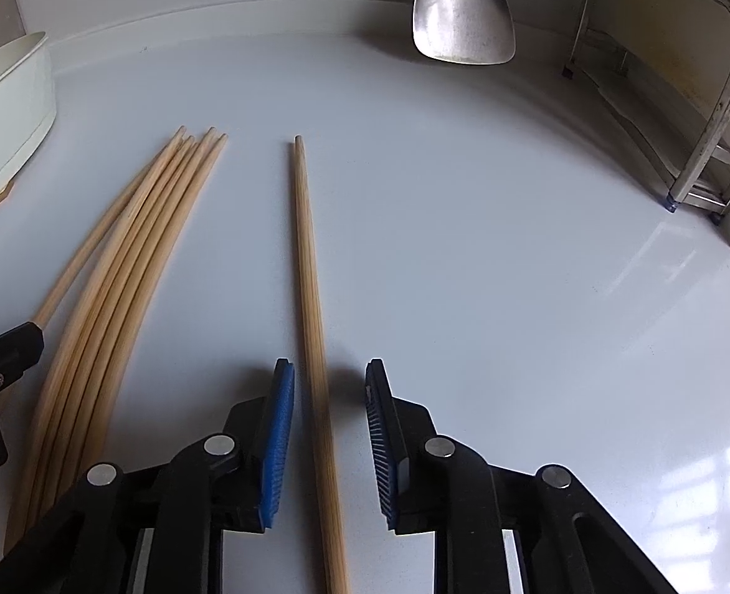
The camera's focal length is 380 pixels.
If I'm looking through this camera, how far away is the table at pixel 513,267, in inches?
Its depth is about 6.5 in.
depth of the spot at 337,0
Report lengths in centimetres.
29.7 cm or so.
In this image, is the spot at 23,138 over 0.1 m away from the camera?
yes
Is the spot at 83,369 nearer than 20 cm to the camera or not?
yes
